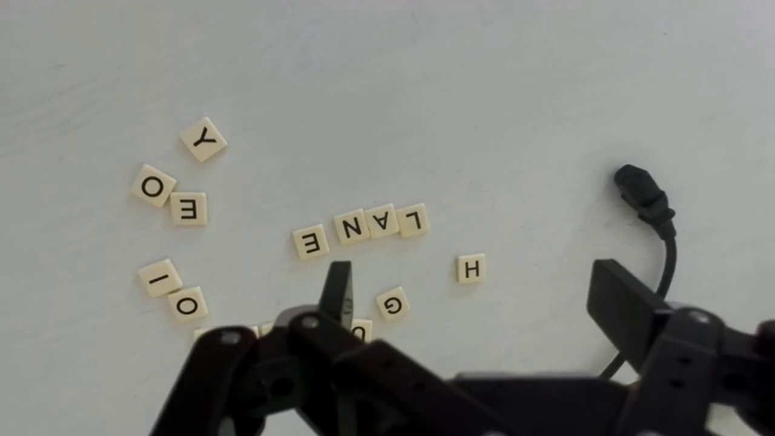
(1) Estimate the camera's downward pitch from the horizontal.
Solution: 74 deg.
